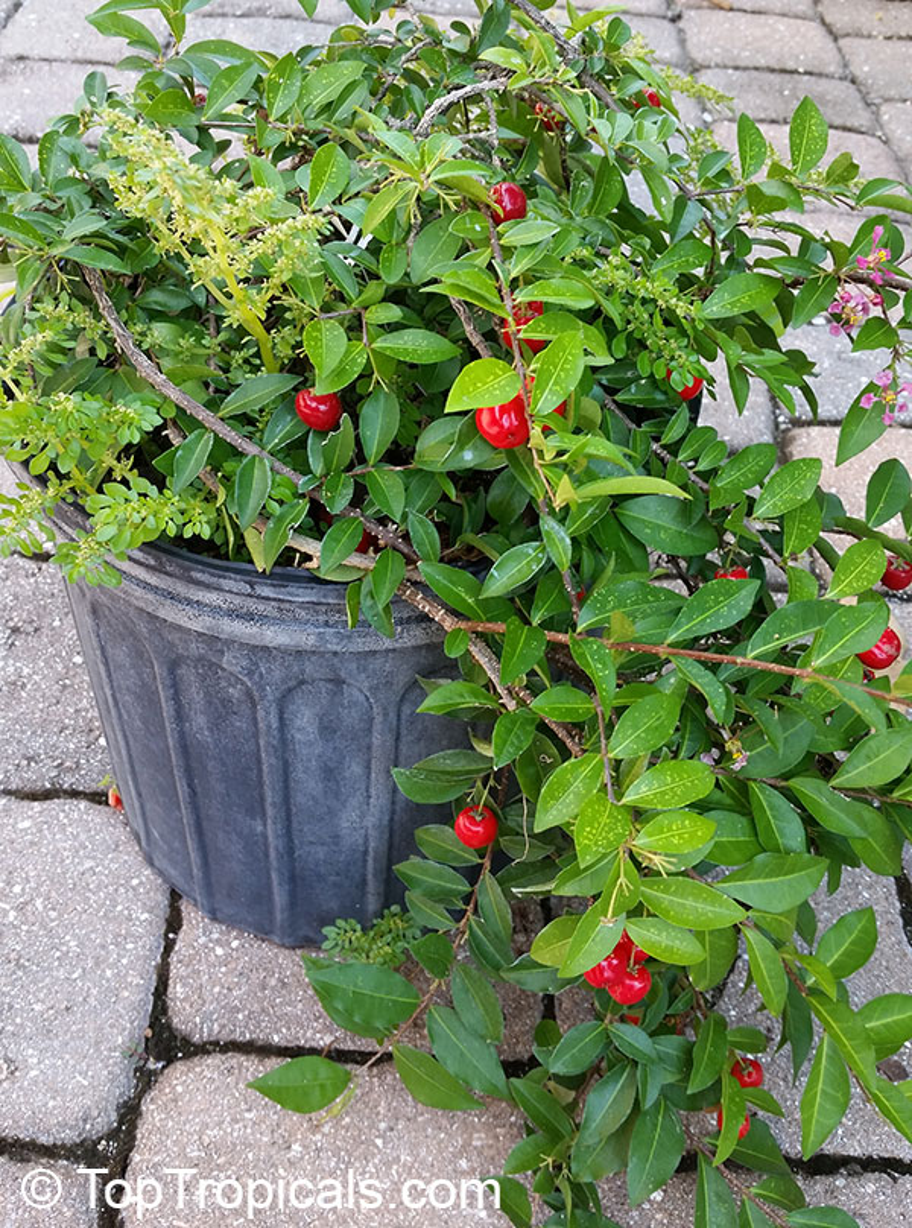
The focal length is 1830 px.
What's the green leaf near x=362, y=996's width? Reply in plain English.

Side to side, the width of the green leaf near x=362, y=996 is about 1.4 in.

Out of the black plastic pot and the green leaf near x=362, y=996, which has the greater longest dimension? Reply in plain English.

Of the black plastic pot and the green leaf near x=362, y=996, the object with the longer maximum extent is the black plastic pot.

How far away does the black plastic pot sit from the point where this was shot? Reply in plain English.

The camera is separated from the black plastic pot by 38.0 in.

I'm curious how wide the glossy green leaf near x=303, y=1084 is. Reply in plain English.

The glossy green leaf near x=303, y=1084 has a width of 1.0 in.

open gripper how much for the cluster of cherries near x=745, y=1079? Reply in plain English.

To grasp the cluster of cherries near x=745, y=1079, the gripper must open about 0.6 in.

